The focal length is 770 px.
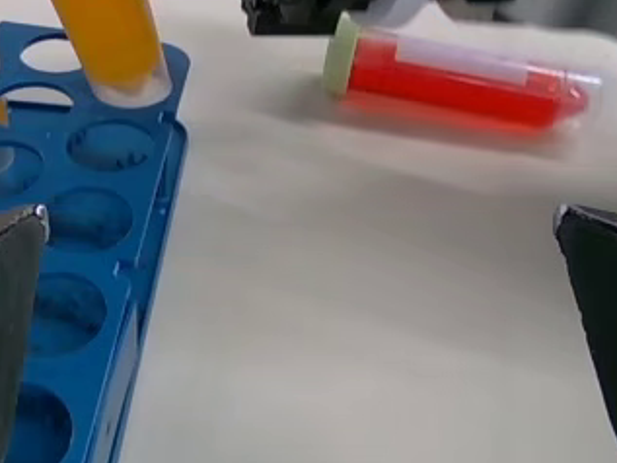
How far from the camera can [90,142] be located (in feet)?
0.79

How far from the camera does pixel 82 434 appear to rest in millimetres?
167

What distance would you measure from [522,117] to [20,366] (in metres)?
0.28

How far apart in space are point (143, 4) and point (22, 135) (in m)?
0.06

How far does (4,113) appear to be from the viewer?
253 millimetres

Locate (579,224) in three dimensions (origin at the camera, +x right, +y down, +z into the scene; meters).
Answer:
(0.034, -0.001, 0.100)

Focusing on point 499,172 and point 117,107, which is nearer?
point 117,107

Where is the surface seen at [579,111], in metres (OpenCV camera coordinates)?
(0.114, -0.051, 0.335)

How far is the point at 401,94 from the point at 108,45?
0.468ft

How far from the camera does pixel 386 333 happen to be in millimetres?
253

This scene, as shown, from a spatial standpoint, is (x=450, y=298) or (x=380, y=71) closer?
(x=450, y=298)

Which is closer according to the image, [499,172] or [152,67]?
[152,67]

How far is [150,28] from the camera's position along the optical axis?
240 mm

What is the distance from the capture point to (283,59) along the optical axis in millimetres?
363

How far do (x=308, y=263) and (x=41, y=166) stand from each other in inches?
3.82

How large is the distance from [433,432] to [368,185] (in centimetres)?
10.9

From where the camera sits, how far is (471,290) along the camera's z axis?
0.27 metres

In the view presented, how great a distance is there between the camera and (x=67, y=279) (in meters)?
0.20

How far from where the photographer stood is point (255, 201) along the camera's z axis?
0.954 feet

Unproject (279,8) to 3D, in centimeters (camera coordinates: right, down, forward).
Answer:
(-0.9, -7.0, 23.7)

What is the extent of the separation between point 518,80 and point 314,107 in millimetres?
87
